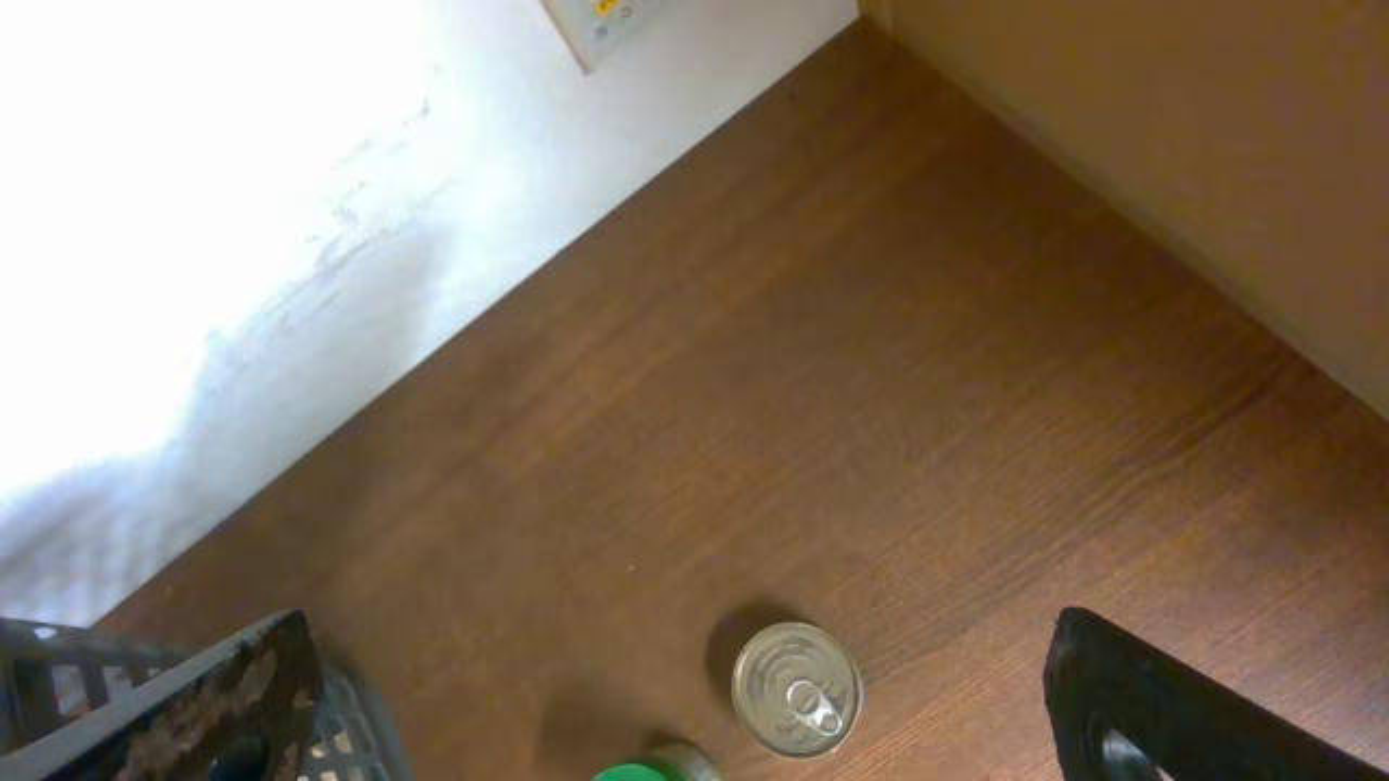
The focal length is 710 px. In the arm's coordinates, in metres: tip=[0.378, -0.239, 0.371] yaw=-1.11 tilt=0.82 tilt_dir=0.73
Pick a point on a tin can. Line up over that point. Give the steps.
Tin can: at (797, 682)
Where the gripper would land: (858, 650)
Offset right in the image ~ -0.036 m
Offset up in the image ~ -0.018 m
Image right, in the arm's axes = (cos(yaw), sin(yaw)) = (cos(-1.11), sin(-1.11)) = (0.445, -0.896)
Image up, in the arm's axes = (-sin(yaw), cos(yaw)) = (0.896, 0.445)
Move = offset right * image right + offset up * image up = -0.036 * (0.445, -0.896) + (-0.018) * (0.896, 0.445) = (-0.032, 0.024) m
Goal = tip + move = (0.378, -0.239) + (-0.032, 0.024) = (0.346, -0.215) m
Distance to move = sqrt((-0.032)**2 + 0.024**2) = 0.040 m
Already lined up (within 0.02 m)? 0.040 >= 0.02, so no
